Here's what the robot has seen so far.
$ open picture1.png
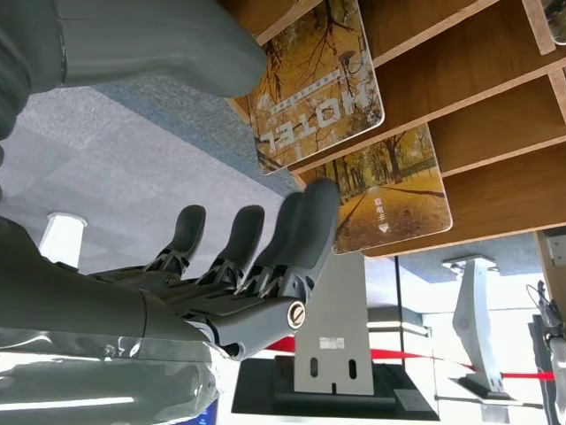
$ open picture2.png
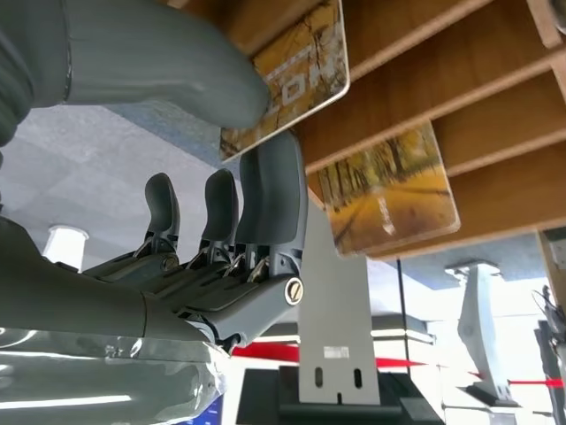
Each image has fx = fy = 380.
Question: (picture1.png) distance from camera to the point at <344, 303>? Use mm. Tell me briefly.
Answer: It's 1047 mm away.

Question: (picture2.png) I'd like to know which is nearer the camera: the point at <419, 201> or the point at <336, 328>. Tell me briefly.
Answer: The point at <419, 201> is closer.

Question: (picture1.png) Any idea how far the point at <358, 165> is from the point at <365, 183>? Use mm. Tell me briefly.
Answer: I'd say 9 mm.

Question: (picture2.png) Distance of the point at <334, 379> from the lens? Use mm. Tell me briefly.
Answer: 970 mm from the camera.

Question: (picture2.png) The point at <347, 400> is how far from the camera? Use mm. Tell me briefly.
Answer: 946 mm.

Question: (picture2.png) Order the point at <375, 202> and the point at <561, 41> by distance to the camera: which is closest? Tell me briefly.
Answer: The point at <561, 41> is closer to the camera.

